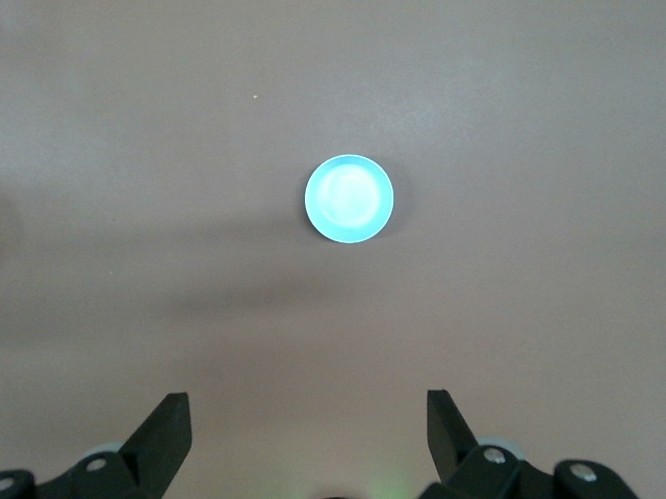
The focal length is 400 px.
**Question:** Tell me the sideways distance I'd have to cover to line up with the blue bowl at pixel (350, 189).
**Answer:** Estimate: 3.5 centimetres to the right.

**Question:** To have my jaws aim straight at the blue bowl at pixel (350, 189), which way in my camera view: up or down?
**Answer:** Go up to aim at the blue bowl at pixel (350, 189).

**Question:** Approach-axis distance from fingertips to the blue bowl at pixel (350, 189), please.
**Answer:** 42.2 centimetres forward.

